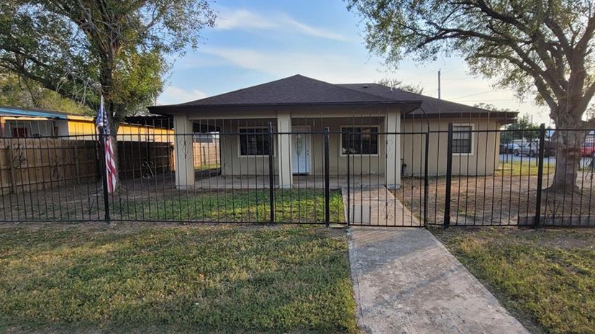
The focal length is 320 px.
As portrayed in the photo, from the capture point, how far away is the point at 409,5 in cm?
863

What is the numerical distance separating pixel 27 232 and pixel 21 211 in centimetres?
248

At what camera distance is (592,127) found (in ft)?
26.8

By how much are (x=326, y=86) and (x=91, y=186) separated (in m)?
9.54

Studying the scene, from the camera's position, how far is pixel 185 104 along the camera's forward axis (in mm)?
10695

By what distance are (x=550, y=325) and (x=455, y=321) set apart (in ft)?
2.52

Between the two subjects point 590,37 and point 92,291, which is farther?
point 590,37

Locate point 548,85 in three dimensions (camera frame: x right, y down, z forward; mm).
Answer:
(7461, -2415, 9040)

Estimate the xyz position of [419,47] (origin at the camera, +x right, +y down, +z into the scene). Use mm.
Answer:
(3913, -3824, 10000)

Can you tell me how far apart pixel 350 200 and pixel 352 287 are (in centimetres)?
484

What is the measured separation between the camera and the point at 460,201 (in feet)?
25.9

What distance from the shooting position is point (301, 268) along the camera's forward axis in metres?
3.80

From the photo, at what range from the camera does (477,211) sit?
673 cm

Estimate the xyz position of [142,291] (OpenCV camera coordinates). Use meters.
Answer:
(-1.59, 1.29, 3.33)

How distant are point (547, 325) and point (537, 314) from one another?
18cm

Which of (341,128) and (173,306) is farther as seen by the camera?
(341,128)

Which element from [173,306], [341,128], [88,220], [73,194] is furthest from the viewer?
[341,128]

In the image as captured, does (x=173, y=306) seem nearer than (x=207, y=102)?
Yes

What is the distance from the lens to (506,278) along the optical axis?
342 centimetres

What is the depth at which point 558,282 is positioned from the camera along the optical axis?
3264 mm

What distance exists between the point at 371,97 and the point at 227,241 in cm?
726

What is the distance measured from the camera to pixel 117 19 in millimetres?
8632

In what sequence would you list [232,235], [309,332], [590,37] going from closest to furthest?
[309,332]
[232,235]
[590,37]
